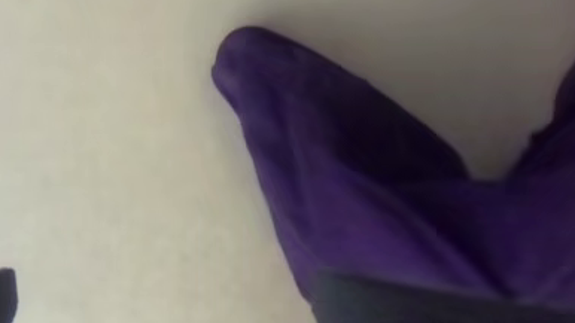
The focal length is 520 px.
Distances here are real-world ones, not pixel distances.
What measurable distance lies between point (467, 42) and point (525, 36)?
10.2 cm

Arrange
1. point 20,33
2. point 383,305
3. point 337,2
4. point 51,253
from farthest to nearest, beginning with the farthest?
1. point 337,2
2. point 20,33
3. point 51,253
4. point 383,305

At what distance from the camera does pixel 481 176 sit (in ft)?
1.236

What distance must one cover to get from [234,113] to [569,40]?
17.23 inches

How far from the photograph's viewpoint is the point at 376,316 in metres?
0.087

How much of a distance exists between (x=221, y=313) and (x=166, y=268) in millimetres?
38

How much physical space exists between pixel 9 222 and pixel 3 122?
0.056 m

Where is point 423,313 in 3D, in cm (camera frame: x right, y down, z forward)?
(2.2, 2.3, 7.5)

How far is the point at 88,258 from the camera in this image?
0.793ft

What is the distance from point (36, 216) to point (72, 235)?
0.021 m

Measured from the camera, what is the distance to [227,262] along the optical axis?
0.894ft

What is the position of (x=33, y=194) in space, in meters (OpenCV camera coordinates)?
(-0.129, 0.017, 0.239)

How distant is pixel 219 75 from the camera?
291 mm

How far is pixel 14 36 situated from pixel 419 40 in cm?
29.7

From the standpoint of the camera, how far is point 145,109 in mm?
280

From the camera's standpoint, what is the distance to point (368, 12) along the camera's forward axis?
0.381m

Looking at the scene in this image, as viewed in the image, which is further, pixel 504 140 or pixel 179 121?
pixel 504 140

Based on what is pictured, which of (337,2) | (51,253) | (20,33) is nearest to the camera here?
(51,253)

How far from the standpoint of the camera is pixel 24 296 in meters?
0.222

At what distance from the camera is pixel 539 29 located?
494 millimetres

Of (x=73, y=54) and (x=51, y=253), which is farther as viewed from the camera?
(x=73, y=54)

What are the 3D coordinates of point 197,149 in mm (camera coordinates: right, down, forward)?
(-51, -7, 286)
